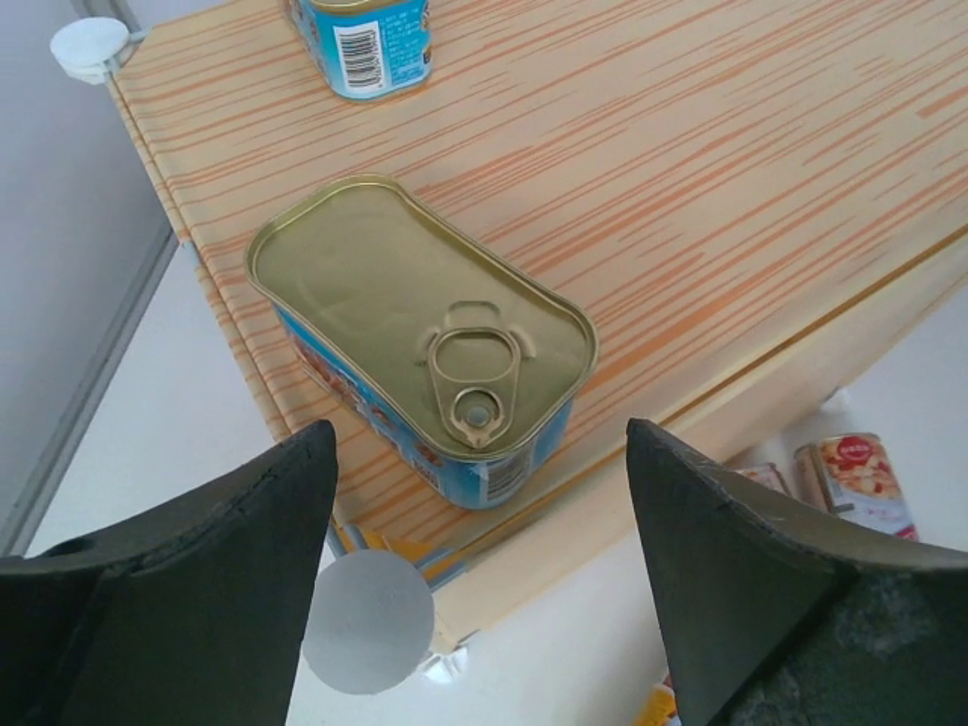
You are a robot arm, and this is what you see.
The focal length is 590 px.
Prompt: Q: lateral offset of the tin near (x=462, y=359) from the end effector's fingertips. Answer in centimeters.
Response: left 0.4 centimeters

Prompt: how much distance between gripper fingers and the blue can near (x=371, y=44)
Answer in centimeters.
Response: around 18.7 centimeters

